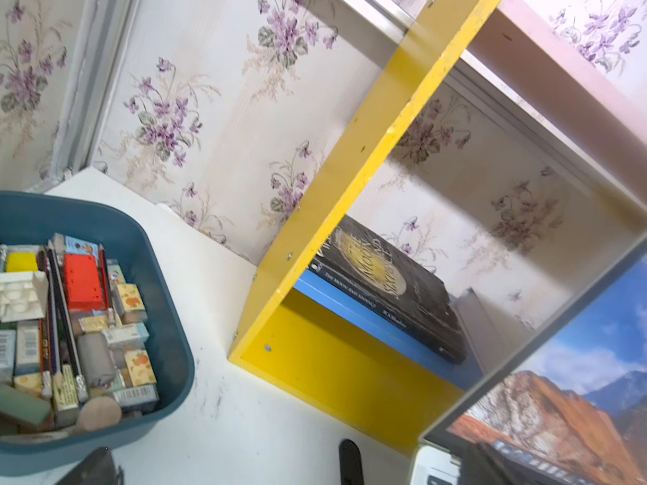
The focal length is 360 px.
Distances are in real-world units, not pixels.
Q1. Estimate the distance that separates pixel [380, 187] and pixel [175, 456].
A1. about 0.441 meters

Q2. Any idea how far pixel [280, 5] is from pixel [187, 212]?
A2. about 0.317 meters

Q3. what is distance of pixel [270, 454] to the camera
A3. about 0.361 meters

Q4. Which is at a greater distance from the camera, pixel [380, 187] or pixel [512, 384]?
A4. pixel [380, 187]

